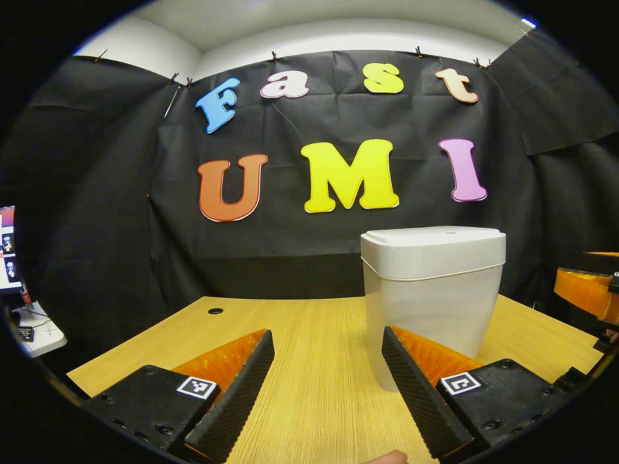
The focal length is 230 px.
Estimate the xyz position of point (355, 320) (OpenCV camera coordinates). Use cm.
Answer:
(11.8, 26.6, 54.0)

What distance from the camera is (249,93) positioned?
0.839m

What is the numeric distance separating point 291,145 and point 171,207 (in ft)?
1.897

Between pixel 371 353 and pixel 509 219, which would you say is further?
pixel 509 219

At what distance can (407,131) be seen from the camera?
73.9 cm

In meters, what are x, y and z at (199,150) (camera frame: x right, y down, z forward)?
(-0.487, -0.407, 0.841)

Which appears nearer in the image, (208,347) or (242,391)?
(242,391)

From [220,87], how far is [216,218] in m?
0.777

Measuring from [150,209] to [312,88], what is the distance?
3.047 ft

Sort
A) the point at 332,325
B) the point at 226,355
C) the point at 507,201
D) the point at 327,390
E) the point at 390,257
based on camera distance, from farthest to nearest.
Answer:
the point at 507,201 → the point at 332,325 → the point at 327,390 → the point at 390,257 → the point at 226,355

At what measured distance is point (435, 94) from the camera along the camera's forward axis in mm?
710

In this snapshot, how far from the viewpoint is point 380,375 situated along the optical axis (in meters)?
0.278

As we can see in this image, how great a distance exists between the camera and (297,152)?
2.612 feet

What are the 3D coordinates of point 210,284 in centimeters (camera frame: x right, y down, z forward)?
(-40.2, 23.3, 82.2)

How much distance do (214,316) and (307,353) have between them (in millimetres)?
341

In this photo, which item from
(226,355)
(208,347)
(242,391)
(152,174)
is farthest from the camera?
(152,174)

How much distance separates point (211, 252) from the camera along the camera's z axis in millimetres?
817

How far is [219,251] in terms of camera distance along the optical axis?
0.812 m

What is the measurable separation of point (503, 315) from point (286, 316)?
0.607 metres

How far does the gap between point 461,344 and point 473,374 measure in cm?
25.3

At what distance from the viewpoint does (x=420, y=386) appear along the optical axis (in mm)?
67

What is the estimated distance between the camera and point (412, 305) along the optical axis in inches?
8.96

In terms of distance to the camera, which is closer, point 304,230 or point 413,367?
point 413,367
